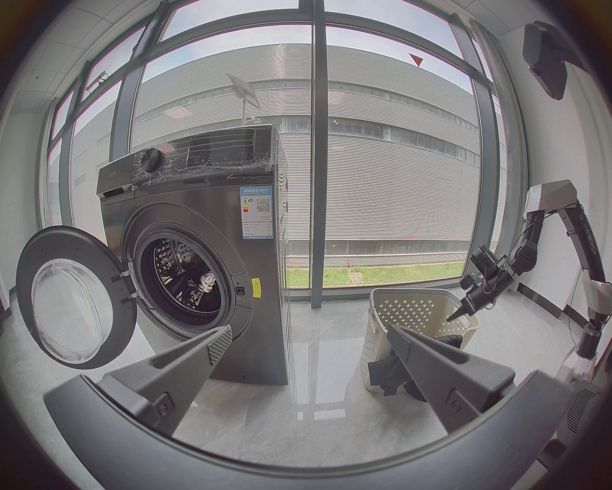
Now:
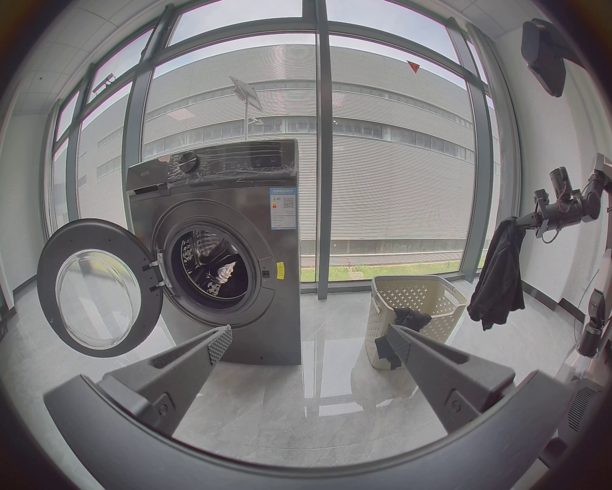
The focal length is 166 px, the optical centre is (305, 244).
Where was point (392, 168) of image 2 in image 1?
[394, 166]
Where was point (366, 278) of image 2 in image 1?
[364, 284]
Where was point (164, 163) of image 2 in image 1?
[131, 162]
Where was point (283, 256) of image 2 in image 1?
[258, 271]
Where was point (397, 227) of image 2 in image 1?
[398, 230]
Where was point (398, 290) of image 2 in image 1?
[401, 304]
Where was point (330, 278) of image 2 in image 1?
[325, 284]
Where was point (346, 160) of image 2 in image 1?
[345, 160]
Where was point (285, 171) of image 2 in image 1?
[257, 165]
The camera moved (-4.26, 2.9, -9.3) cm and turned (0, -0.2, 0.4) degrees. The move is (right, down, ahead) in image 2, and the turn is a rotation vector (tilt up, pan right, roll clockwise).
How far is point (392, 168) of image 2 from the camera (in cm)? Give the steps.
In image 1: (394, 166)
Lens distortion: too large to triangulate
Depth by eye ~ 102.5 cm
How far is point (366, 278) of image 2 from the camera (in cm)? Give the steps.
In image 1: (364, 284)
Lens distortion: small
Without the rotation = (364, 284) rotated by (0, 0.2, -0.4) degrees = (365, 284)
Parallax in y = 284 - 278 = 6 px, too small to triangulate
Depth by eye ~ 127.8 cm
